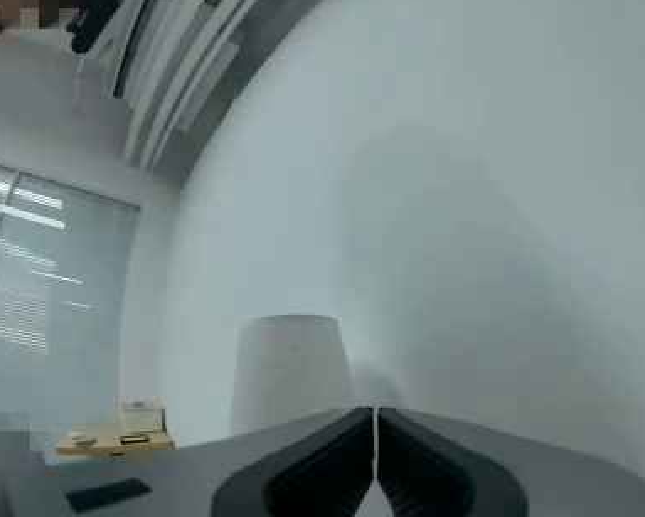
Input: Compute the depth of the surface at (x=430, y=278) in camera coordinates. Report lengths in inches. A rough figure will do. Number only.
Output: 11
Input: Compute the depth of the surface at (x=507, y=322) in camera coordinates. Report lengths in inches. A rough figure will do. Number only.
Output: 8
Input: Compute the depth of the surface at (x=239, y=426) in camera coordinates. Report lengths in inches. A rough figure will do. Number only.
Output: 8
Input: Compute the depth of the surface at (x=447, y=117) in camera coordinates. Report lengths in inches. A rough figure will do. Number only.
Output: 12
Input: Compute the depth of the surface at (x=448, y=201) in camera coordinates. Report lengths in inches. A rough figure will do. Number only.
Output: 11
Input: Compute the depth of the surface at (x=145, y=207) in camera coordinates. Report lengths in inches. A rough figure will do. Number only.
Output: 79
